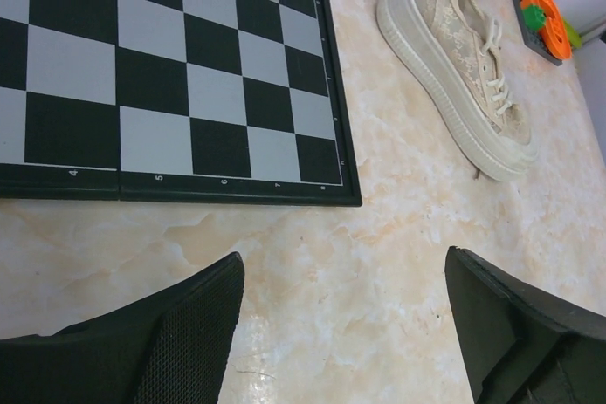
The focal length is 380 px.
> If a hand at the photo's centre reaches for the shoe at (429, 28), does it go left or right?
Right
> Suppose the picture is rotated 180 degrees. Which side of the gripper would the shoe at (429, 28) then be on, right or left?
Left
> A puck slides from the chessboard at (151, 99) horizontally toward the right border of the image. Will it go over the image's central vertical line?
Yes
